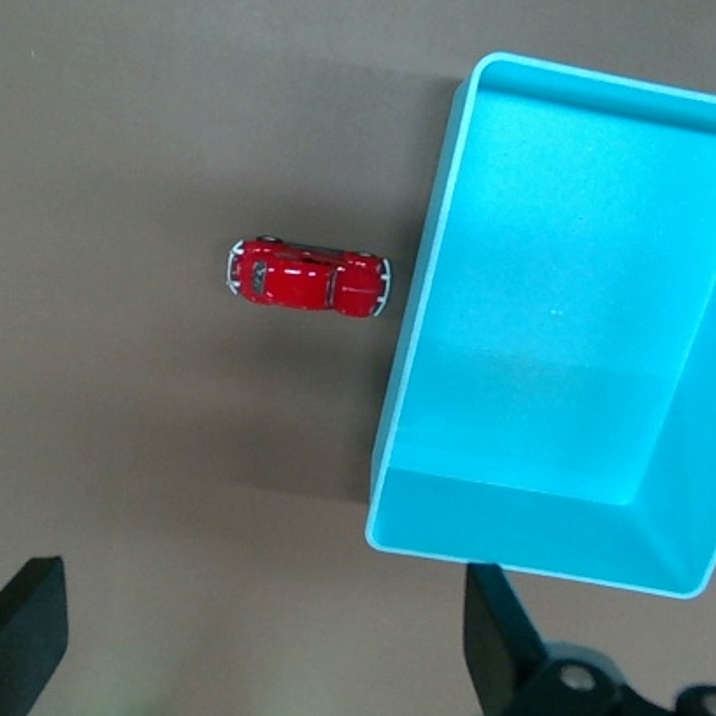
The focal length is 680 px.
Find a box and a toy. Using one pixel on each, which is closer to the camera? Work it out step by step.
Box: pixel (578, 543), depth ≈ 50.8 cm
Toy: pixel (307, 274), depth ≈ 46.1 cm
Depths: 46.1 < 50.8
Answer: toy
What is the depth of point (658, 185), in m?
0.477
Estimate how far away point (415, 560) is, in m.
0.581
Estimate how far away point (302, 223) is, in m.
0.492
